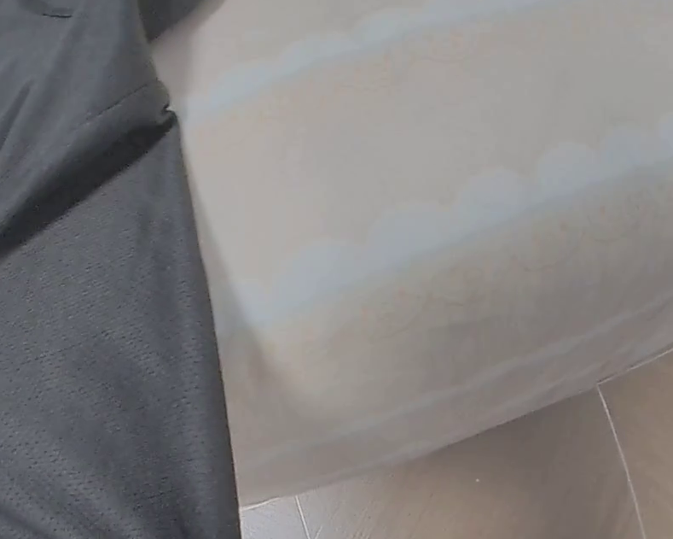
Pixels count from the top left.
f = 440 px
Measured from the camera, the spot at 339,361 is 14 cm away.
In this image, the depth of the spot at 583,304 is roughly 16 cm.
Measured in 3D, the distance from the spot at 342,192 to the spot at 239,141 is 4 cm.
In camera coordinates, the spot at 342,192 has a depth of 14 cm.
